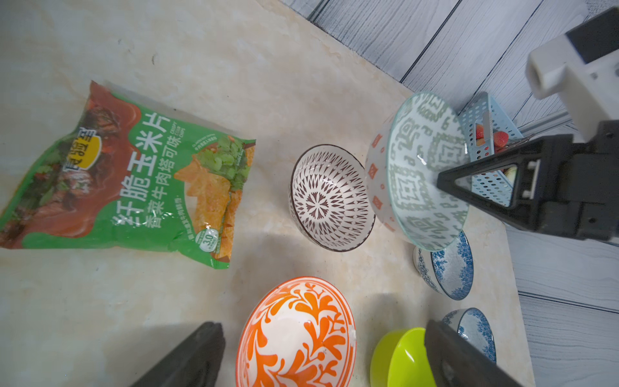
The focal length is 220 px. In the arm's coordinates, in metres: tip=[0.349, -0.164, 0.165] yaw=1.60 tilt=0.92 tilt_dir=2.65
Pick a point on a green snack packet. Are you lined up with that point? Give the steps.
Green snack packet: at (127, 181)
Going straight down, the gripper lands at: (234, 295)
Gap right in the picture ≈ -0.094 m
Gap up in the picture ≈ 0.082 m
Picture right, in the arm's axes = (cos(yaw), sin(yaw)) = (cos(1.60), sin(1.60)) = (-0.029, 1.000)
Picture up, in the arm's axes = (-sin(yaw), cos(yaw)) = (-1.000, -0.029)
Move = gap right × picture right + gap up × picture up = -0.094 × (-0.029, 1.000) + 0.082 × (-1.000, -0.029) = (-0.079, -0.096) m
Target = tip + move = (0.349, -0.164) + (-0.079, -0.096) = (0.270, -0.260) m
Distance to move = √((-0.079)² + (-0.096)²) = 0.124 m
Lined up (within 0.02 m)? 0.124 ≥ 0.02, so no
